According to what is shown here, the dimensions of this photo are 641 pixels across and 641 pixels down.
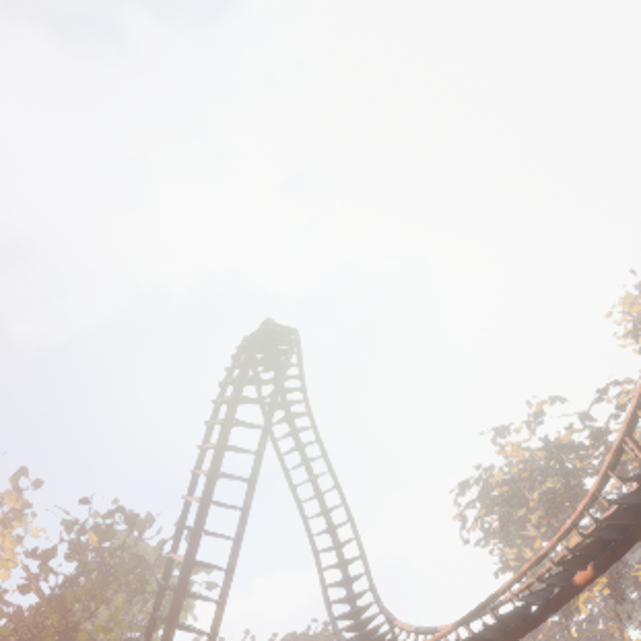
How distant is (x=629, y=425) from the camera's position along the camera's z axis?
1342 cm

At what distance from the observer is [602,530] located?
16250 mm

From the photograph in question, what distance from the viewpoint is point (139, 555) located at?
994 inches

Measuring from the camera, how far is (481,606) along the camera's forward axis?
18552mm

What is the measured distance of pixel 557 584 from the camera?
17777mm

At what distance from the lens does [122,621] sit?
24.1m

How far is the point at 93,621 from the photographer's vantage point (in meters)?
27.0

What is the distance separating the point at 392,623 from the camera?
27.3 m

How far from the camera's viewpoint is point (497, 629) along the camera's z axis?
19.4 meters
